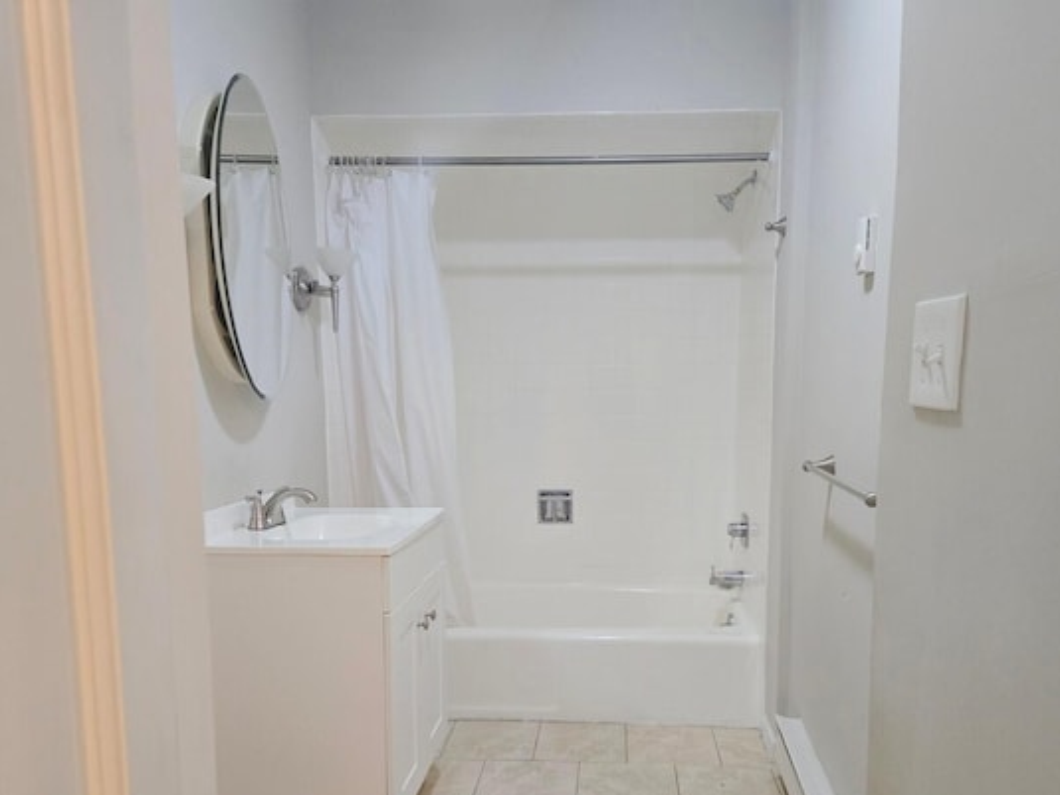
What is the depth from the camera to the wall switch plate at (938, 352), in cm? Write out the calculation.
Edge pixels: (941, 296), (932, 410)
Physical size across the line of sight: about 13.0 cm
Size in pixels = sqrt((941 - 932)^2 + (410 - 296)^2) = 114 px
Focal length: about 710 px
Depth = focal length * physical size / size in pixels = 710 * 13.0 / 114 = 81.0 cm
